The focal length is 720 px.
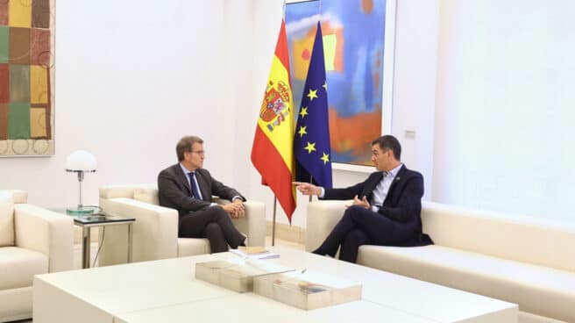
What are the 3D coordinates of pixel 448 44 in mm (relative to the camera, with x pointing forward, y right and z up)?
(6898, 1537, 1119)

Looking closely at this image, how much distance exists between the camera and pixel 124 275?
4.18 m

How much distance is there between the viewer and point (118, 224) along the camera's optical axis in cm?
563

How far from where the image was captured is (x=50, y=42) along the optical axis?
24.5 ft

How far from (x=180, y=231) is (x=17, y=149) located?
7.54 feet

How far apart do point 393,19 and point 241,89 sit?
241 cm

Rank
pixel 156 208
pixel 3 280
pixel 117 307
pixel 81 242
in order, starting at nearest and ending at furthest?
1. pixel 117 307
2. pixel 3 280
3. pixel 156 208
4. pixel 81 242

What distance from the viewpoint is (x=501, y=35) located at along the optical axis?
6.42 metres

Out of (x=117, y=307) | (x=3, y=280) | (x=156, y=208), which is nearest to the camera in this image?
(x=117, y=307)

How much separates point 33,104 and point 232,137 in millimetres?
2510

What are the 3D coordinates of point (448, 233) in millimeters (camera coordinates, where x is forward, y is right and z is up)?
(5930, 1322, -587)

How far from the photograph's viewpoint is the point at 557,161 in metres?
6.04

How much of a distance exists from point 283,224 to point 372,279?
434 centimetres

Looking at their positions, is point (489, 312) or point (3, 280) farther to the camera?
point (3, 280)

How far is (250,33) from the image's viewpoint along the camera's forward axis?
9.05 m

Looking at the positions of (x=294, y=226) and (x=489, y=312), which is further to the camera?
(x=294, y=226)

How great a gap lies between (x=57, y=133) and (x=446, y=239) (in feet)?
13.8

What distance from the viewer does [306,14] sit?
834 centimetres

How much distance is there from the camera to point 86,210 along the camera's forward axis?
592cm

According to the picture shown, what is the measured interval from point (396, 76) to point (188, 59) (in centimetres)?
272

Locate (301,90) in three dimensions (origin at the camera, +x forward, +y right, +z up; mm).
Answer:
(8461, 159, 827)

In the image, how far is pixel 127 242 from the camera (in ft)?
19.5

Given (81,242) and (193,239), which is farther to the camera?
(81,242)
